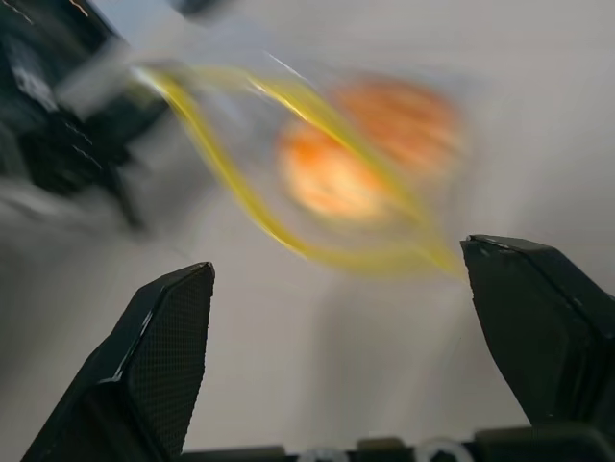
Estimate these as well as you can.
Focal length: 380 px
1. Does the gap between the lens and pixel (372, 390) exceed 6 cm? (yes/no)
yes
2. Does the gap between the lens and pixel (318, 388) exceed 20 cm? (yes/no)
no
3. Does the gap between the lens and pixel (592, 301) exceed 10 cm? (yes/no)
no
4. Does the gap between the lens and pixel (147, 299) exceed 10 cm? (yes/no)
no
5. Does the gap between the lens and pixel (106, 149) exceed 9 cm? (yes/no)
yes
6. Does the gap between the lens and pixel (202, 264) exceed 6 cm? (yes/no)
yes
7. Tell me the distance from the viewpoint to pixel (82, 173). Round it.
Its depth is about 22 cm.
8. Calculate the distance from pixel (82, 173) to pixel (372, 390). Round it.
Somewhere around 20 cm.
